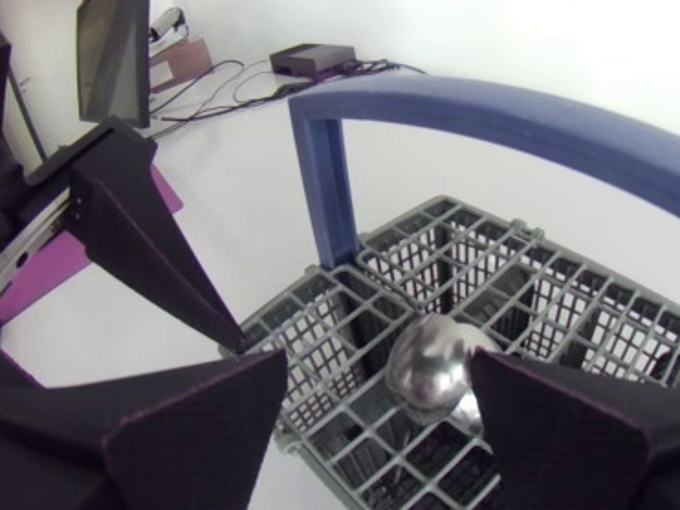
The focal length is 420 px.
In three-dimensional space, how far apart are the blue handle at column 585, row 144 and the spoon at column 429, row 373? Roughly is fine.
roughly 8 centimeters
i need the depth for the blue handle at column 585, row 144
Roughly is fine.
roughly 6 centimeters
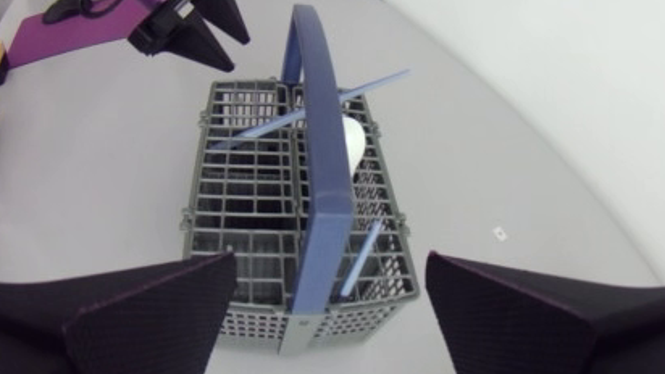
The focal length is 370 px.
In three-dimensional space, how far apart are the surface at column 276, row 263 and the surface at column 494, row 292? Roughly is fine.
roughly 17 centimeters
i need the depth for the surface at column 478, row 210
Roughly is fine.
roughly 45 centimeters
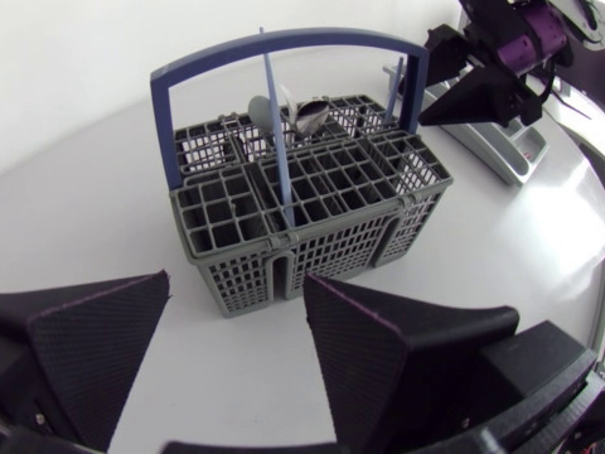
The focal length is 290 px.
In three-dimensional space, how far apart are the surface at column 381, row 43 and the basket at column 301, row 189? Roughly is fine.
roughly 12 centimeters
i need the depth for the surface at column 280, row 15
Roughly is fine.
roughly 56 centimeters
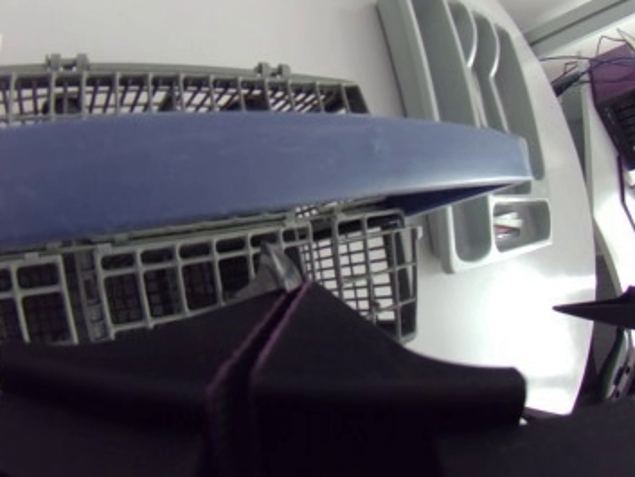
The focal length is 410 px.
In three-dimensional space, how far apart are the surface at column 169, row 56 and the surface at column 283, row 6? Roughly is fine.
roughly 14 centimeters
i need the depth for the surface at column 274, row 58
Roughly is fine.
roughly 34 centimeters
